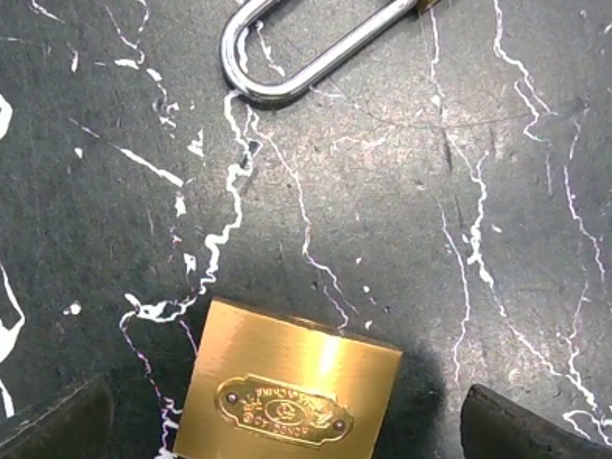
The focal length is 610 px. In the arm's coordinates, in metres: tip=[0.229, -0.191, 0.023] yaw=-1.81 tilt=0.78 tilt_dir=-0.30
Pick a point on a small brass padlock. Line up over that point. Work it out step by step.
Small brass padlock: at (288, 395)
Where the gripper would land: (281, 395)
Gap right in the picture: about 0.002 m
Gap up in the picture: about 0.001 m
Picture right, in the arm's axes = (cos(yaw), sin(yaw)) = (cos(-1.81), sin(-1.81)) = (-0.237, -0.972)
Picture up, in the arm's axes = (-sin(yaw), cos(yaw)) = (0.972, -0.237)
Move = gap right * picture right + gap up * picture up = 0.002 * (-0.237, -0.972) + 0.001 * (0.972, -0.237) = (0.000, -0.002) m
New position = tip + move = (0.229, -0.191) + (0.000, -0.002) = (0.229, -0.193) m
Length of the move = sqrt(0.000^2 + (-0.002)^2) = 0.002 m
Lined up before moving (within 0.02 m)? 0.002 < 0.02, so yes
